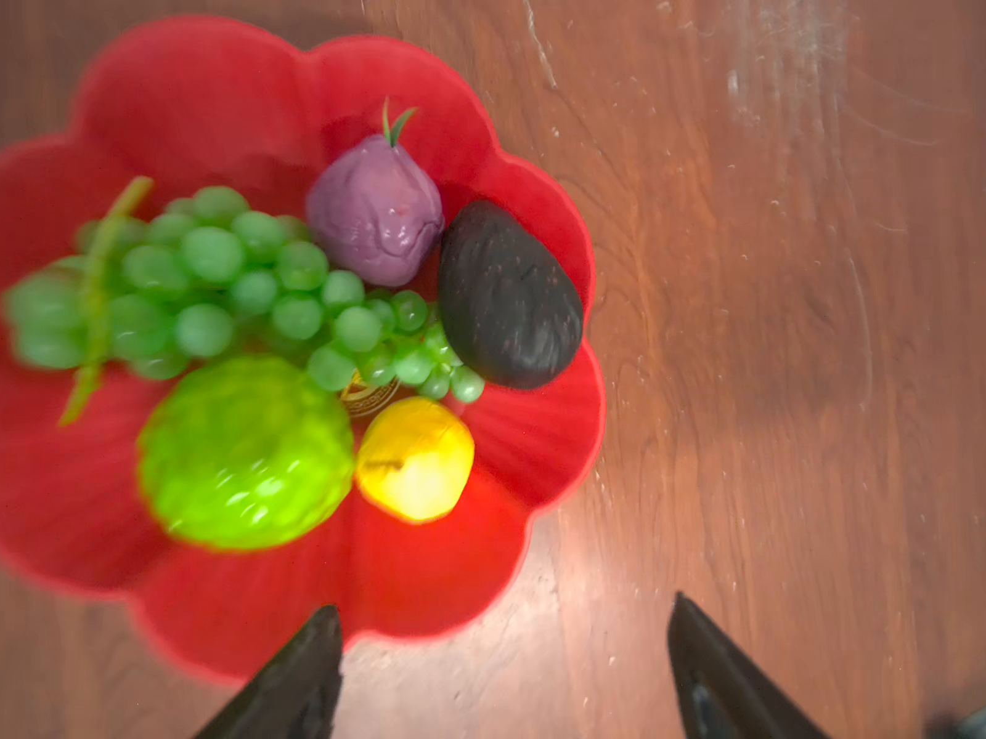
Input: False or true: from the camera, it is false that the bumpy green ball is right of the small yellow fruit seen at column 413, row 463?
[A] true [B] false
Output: [A] true
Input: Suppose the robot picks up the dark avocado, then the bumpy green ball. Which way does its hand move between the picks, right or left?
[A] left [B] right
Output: [A] left
